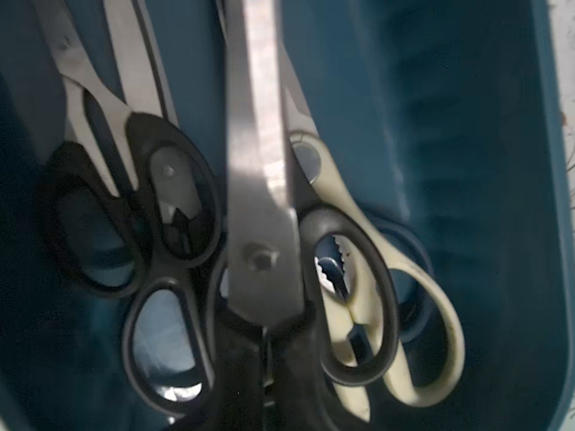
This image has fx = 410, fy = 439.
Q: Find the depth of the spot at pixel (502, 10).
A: 11.7 cm.
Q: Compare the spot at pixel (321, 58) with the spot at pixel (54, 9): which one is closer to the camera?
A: The spot at pixel (54, 9).
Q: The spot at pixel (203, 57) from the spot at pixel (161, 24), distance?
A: 1.7 cm.
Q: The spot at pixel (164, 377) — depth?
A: 15.6 cm.
